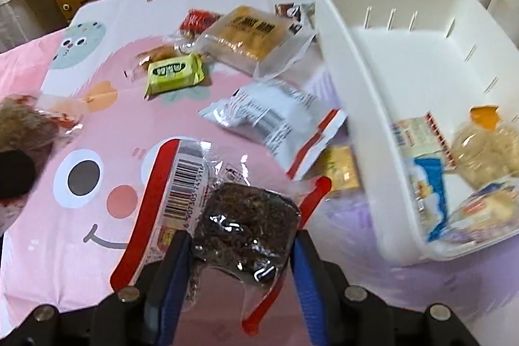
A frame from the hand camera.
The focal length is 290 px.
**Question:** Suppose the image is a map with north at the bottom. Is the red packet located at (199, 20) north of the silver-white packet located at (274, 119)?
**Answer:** no

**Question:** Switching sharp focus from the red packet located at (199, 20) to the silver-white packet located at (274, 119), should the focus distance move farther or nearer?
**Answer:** nearer

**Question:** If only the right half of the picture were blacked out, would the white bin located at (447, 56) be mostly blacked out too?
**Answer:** yes

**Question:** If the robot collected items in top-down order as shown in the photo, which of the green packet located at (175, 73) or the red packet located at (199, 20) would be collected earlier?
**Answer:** the red packet

